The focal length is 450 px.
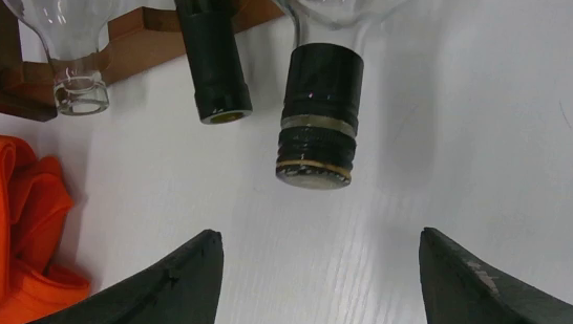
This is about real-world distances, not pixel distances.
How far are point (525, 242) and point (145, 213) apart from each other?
230mm

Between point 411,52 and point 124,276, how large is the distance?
0.757 ft

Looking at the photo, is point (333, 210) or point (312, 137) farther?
point (333, 210)

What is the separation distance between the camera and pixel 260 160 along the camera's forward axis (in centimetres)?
27.7

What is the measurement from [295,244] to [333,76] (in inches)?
4.86

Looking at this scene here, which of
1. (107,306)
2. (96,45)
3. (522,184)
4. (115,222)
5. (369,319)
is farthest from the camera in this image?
(115,222)

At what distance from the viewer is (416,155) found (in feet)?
0.786

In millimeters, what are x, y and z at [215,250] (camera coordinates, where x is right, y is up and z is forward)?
(-21, -27, 139)

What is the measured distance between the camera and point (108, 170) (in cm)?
32.2

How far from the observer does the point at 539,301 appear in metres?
0.084

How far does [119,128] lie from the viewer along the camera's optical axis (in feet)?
1.061

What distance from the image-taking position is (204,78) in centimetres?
24.6

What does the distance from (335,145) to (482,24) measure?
13.2 cm

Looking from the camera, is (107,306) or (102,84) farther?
(102,84)

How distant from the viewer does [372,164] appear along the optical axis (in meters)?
0.249

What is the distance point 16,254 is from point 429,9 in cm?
29.9

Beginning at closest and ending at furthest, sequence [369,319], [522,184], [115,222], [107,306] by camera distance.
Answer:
[107,306] < [522,184] < [369,319] < [115,222]

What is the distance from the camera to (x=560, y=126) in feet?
0.698

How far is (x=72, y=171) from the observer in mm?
336

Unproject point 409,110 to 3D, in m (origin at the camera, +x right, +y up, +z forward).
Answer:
(0.067, 0.028, 0.244)

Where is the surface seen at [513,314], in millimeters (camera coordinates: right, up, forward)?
(41, -27, 76)

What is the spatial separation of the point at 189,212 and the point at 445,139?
0.532 feet

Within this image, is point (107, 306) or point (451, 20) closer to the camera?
point (107, 306)
